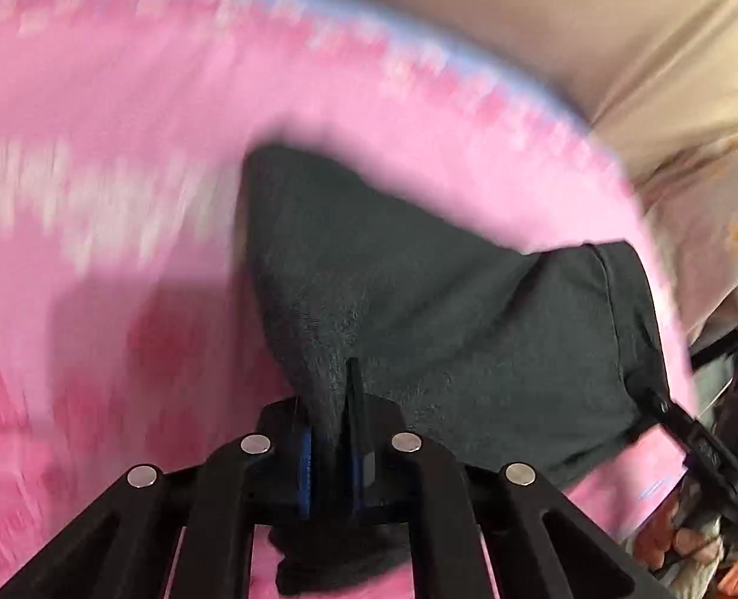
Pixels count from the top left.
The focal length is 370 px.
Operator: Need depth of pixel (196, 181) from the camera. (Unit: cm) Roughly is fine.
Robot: Looks like 18 cm.
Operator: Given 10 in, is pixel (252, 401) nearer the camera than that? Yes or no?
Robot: Yes.
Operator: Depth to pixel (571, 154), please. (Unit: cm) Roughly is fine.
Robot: Maybe 50 cm.
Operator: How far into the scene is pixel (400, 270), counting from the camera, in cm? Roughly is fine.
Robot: Depth: 18 cm.
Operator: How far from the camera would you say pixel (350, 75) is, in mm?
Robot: 298 mm or so.
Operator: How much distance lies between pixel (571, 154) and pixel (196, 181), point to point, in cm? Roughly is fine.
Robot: They're about 56 cm apart.
